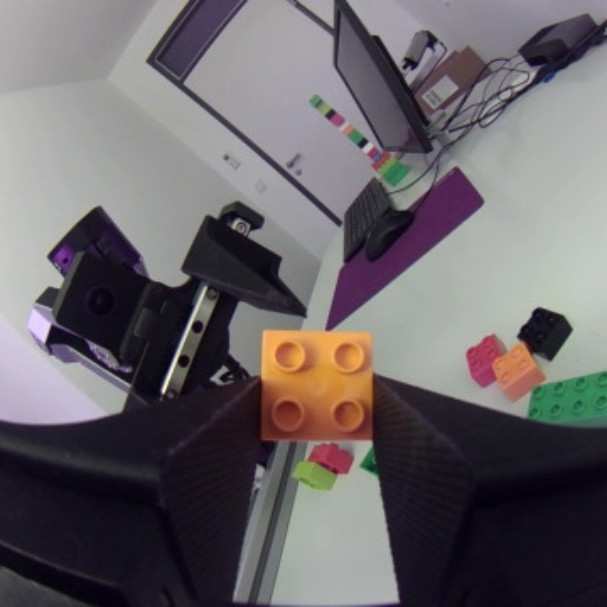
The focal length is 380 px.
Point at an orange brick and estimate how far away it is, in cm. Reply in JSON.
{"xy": [316, 386], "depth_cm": 10.6}
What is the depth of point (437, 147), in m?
0.972
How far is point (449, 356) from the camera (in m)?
0.357
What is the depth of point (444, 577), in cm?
4.5
